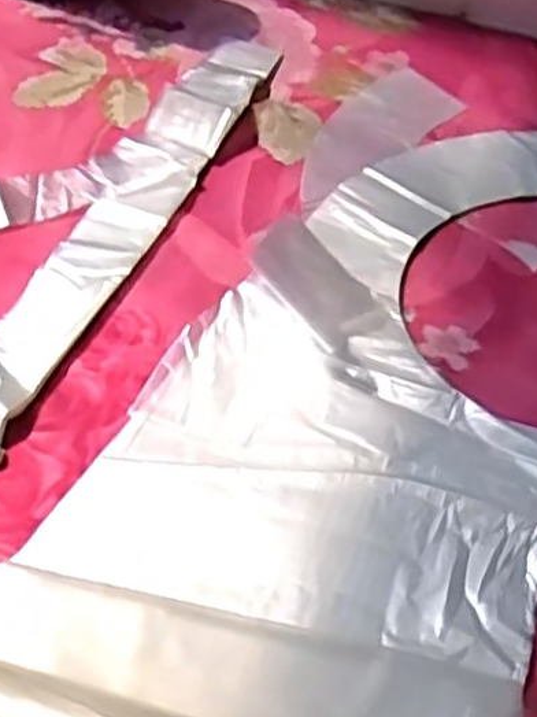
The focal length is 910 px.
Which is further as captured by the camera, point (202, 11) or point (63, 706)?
point (202, 11)

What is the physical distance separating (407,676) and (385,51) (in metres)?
0.45

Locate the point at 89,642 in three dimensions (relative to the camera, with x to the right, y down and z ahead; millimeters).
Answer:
(-72, 115, 381)

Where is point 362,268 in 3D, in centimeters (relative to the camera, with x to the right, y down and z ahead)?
(5.5, -5.2, 52.8)

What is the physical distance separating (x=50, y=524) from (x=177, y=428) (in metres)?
0.07

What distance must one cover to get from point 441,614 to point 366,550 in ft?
0.15

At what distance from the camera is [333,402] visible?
471mm

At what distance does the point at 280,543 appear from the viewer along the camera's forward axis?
0.42 m

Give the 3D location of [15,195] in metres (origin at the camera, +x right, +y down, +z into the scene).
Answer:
(-0.150, -0.098, 0.567)

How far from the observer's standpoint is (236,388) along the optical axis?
474mm

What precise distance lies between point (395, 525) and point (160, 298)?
188 mm

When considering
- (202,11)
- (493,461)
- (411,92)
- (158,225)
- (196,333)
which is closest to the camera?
(493,461)

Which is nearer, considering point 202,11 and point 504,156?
point 504,156

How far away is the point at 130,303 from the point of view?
20.37 inches

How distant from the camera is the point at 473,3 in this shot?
662mm

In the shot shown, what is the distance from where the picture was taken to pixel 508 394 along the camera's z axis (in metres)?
0.47

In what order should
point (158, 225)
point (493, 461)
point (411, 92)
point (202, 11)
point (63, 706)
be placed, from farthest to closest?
point (202, 11) → point (411, 92) → point (158, 225) → point (493, 461) → point (63, 706)

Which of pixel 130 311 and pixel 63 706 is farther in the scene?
pixel 130 311

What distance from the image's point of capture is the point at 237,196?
0.57 m

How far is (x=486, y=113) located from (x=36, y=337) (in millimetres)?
329

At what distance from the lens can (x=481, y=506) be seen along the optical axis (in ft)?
1.41

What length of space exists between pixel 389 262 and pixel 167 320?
132 millimetres

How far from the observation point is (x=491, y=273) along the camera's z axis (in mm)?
522
